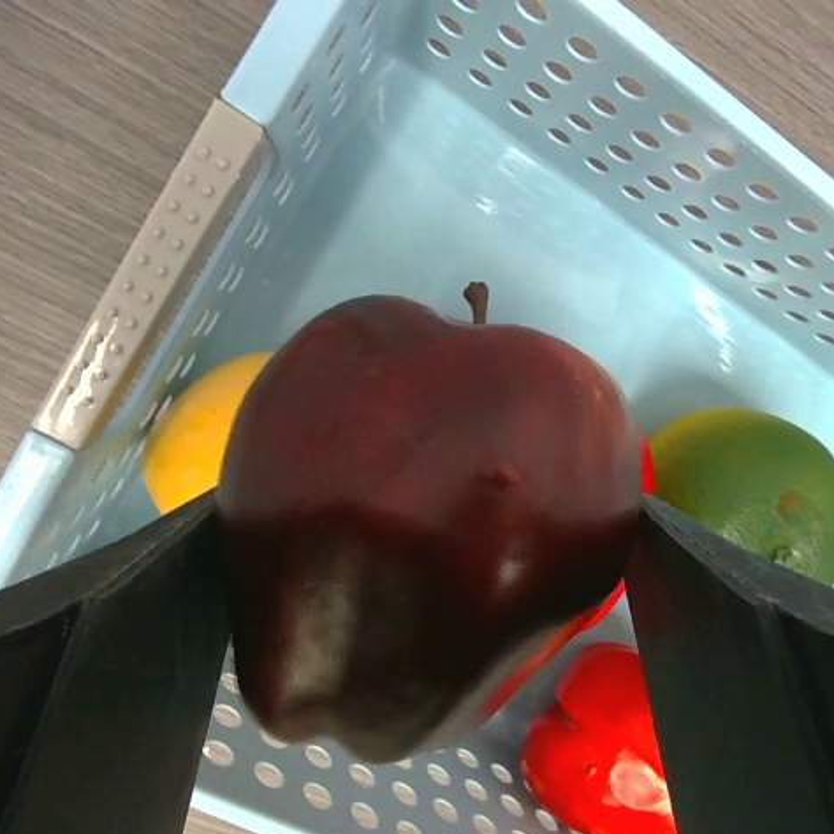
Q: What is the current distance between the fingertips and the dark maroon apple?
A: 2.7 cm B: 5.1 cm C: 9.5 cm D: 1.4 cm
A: B: 5.1 cm
